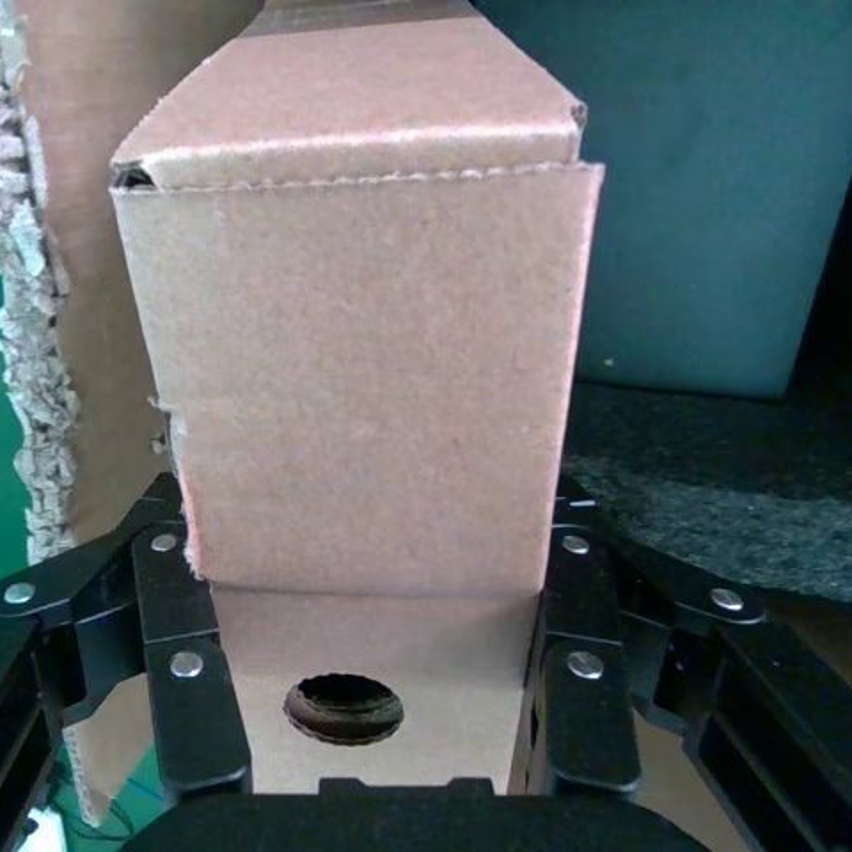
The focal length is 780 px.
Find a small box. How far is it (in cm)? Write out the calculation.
Location: (359, 373)
Opposite edges: (157, 395), (568, 395)
Size in pixels = 568 - 157 = 411 px
True size: about 5.5 cm
Depth = focal length * true size / size in pixels = 780 * 5.5 / 411 = 10.4 cm
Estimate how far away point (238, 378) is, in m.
0.104
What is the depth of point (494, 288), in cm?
9.4
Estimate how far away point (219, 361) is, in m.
0.103
